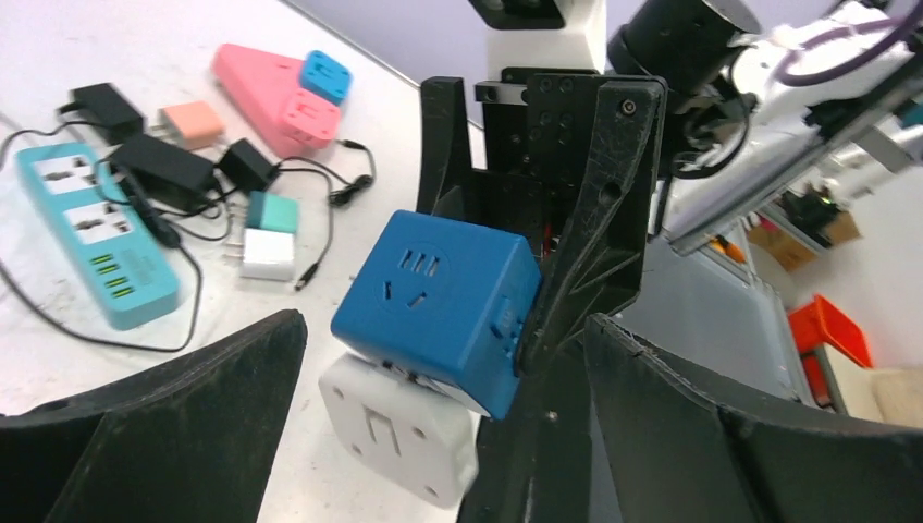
Which is horizontally closer to the image's left edge, the pink socket block at 293,120 or the teal power strip?
=> the teal power strip
Which one, the teal power strip or the pink socket block at 293,120, is not the leftmost of the two?
=> the pink socket block
Scanning the photo from its left edge to its right, does the centre come before or after the black adapter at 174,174?
=> after
If this photo were flipped upside down, would the blue plastic cube socket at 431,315 appear below the pink socket block at 293,120?
=> no
Does hugging the right side of the frame give more or less clearance from the black adapter than hugging the left side?
=> more
Using top-left origin pixel coordinates, which of the black adapter or the blue plastic cube socket has the minimum vertical coordinate?
=> the black adapter
